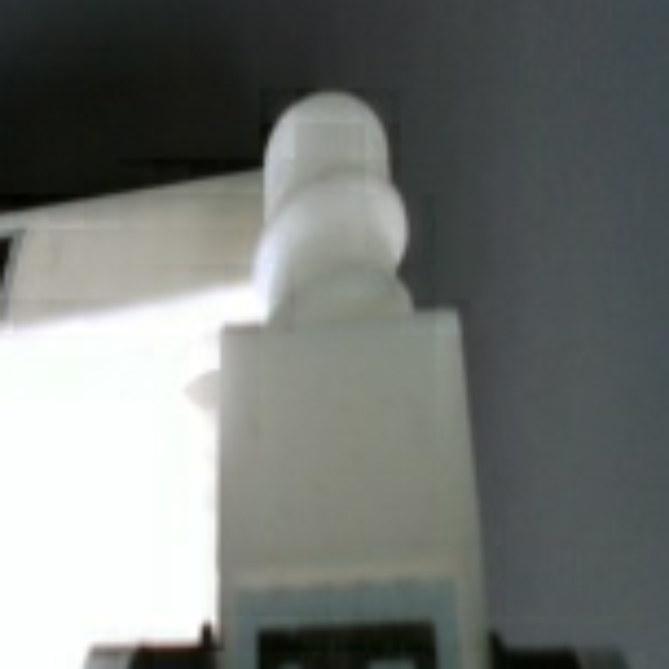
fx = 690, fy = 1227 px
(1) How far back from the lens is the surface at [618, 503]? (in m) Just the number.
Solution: 0.247
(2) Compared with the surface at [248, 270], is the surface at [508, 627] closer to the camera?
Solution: No.
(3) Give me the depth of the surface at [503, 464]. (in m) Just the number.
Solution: 0.231
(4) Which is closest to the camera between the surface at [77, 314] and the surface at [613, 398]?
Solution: surface at [77, 314]
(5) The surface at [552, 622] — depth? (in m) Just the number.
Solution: 0.260
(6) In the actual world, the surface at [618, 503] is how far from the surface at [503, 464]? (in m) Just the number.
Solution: 0.046
